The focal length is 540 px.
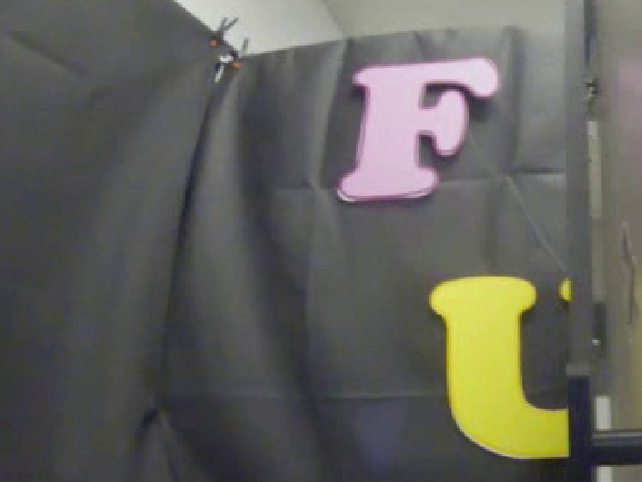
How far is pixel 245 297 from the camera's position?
83.6 cm

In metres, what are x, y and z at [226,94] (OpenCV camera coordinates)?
(-0.193, -0.288, 0.920)

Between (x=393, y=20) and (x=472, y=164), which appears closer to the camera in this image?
(x=472, y=164)

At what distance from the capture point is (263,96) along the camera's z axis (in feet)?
3.030

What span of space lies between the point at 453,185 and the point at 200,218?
0.413 metres

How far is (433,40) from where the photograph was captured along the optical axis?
83.8cm

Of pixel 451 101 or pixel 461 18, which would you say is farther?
pixel 461 18

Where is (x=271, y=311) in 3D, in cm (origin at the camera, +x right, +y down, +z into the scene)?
(-8.0, 11.7, 82.1)

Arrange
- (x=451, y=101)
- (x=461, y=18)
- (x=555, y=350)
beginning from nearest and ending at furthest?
(x=555, y=350) < (x=451, y=101) < (x=461, y=18)

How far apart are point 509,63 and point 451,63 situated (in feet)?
0.302

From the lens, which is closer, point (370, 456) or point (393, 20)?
point (370, 456)

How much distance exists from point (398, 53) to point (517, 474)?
2.521ft

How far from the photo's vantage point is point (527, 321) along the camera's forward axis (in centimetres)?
64.9

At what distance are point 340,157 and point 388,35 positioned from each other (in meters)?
0.269

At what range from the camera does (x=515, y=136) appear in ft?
2.381

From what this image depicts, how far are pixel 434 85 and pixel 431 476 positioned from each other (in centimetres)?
66.6

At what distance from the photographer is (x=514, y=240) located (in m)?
0.684

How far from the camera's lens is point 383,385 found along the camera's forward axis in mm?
725

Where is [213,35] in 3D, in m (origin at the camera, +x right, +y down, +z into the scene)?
(-0.265, -0.454, 0.995)

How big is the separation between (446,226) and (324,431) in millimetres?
386

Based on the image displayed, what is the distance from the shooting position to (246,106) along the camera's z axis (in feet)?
3.053

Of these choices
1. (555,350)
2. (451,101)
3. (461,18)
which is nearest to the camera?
(555,350)

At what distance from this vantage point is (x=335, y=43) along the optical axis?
0.904 m
